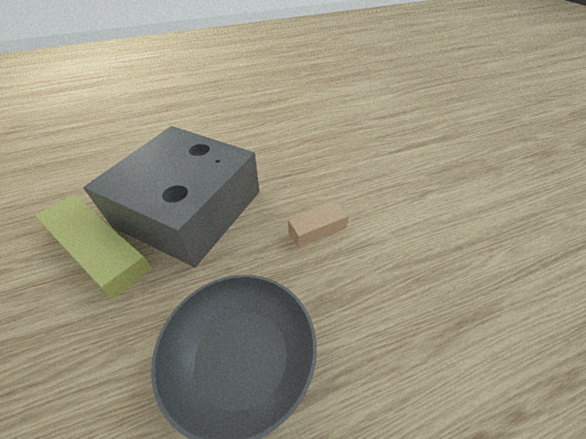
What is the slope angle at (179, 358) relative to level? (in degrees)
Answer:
45
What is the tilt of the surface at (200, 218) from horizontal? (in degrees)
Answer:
90
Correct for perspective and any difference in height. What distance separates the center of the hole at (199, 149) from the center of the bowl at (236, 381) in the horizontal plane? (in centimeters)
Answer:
22
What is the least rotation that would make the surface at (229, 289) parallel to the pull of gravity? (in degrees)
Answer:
30
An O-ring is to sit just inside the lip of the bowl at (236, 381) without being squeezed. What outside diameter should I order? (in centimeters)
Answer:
12
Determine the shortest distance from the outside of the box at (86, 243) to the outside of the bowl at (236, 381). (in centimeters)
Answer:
7
